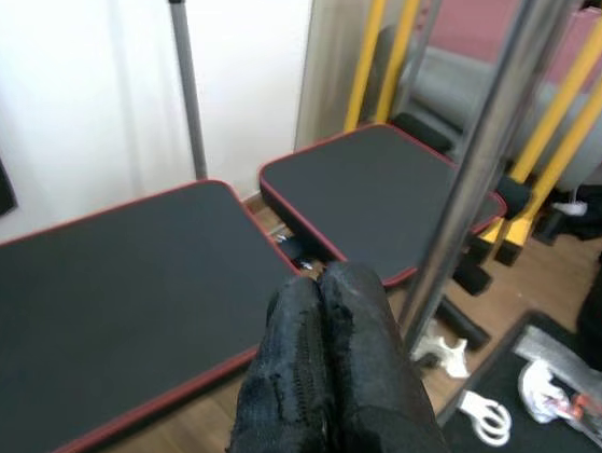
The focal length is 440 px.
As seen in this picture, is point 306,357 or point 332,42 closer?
point 306,357

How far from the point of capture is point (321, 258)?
558 millimetres

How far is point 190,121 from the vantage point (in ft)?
2.304

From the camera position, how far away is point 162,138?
2.830ft

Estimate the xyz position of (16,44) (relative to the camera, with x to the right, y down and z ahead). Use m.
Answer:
(-0.403, -0.257, 0.597)

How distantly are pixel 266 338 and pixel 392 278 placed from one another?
1.447 ft

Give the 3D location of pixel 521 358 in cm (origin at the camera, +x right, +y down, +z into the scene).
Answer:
(48.1, 28.7, 95.4)

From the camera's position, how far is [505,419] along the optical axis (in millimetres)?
844

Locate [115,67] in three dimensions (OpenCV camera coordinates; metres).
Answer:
(-0.314, -0.270, 0.720)

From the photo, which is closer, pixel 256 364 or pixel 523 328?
pixel 256 364

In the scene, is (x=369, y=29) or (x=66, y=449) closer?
(x=66, y=449)

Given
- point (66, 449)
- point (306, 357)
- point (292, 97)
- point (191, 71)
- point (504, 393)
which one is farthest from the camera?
point (292, 97)

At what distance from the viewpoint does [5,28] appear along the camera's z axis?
0.578 metres

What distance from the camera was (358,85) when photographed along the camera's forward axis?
1.241 m

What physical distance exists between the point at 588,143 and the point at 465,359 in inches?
25.21

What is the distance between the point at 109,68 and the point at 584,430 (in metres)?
1.090

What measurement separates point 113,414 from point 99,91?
567mm

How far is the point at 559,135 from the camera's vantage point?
1099 mm

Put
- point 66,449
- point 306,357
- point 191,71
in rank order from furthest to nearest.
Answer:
point 191,71, point 66,449, point 306,357

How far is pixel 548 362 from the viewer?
3.086 feet

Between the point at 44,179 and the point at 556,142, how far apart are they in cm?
117.1

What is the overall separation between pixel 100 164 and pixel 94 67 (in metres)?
0.183

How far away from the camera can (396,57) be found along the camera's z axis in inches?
47.09
